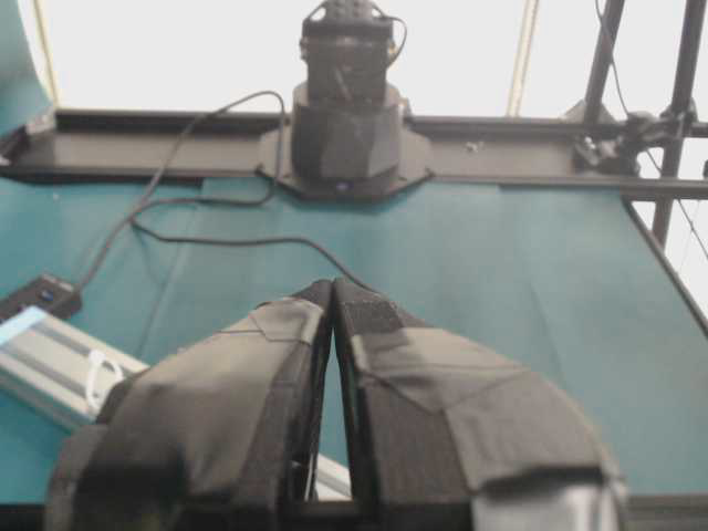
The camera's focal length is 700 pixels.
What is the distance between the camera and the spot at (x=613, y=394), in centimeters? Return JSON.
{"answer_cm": 51.7}
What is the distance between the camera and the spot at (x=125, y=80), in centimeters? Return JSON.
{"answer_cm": 138.0}
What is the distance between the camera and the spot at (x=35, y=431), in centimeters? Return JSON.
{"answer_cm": 48.7}
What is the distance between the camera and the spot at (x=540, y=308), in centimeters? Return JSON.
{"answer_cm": 60.2}
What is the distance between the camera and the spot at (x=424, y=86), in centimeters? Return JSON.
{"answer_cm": 139.1}
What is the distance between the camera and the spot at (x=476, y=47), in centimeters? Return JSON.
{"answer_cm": 133.9}
